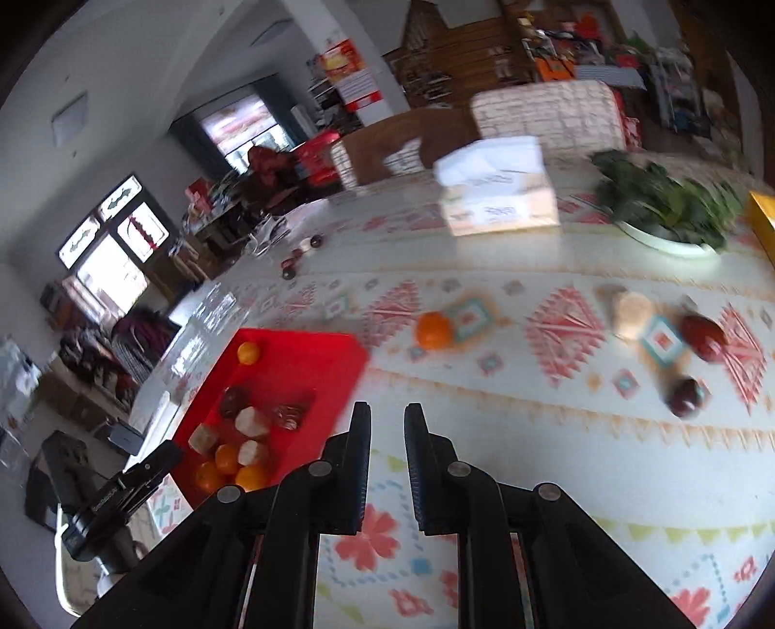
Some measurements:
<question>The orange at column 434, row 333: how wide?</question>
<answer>34 mm</answer>
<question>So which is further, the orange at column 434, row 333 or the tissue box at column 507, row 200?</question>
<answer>the tissue box</answer>
